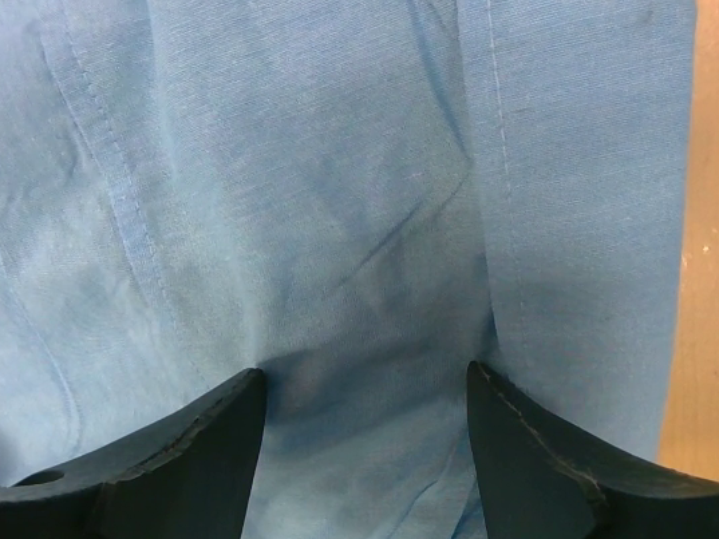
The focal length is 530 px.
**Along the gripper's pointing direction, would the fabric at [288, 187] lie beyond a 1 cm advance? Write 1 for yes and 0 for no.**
1

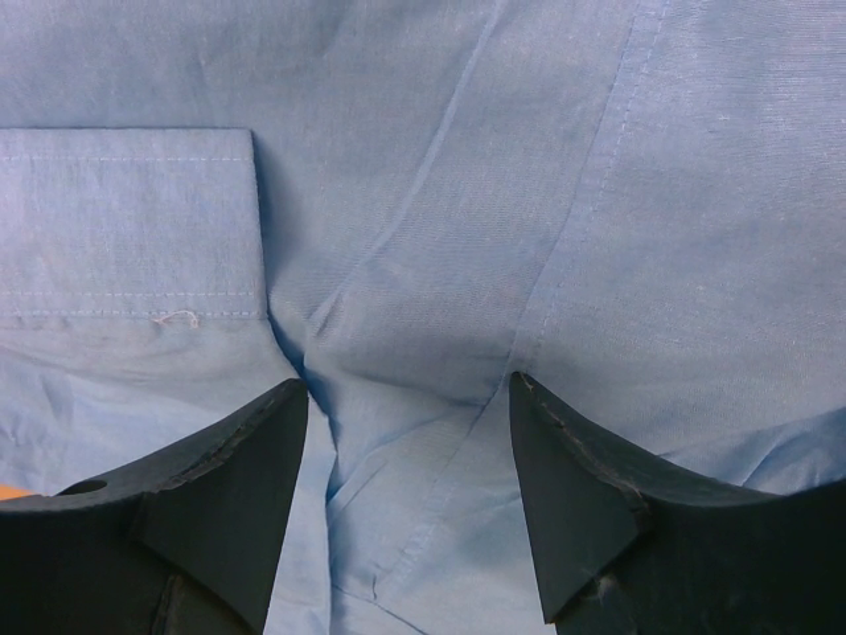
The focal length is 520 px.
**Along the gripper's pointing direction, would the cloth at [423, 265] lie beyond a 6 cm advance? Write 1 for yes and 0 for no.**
0

